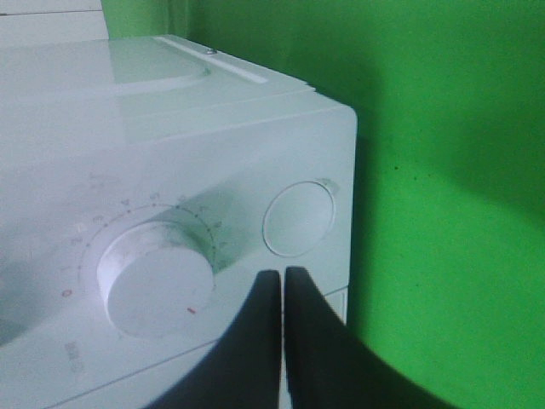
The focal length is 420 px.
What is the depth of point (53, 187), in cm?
12.9
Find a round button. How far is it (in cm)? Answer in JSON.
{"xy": [298, 219], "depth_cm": 17.1}
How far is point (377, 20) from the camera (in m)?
0.174
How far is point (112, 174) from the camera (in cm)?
13.5
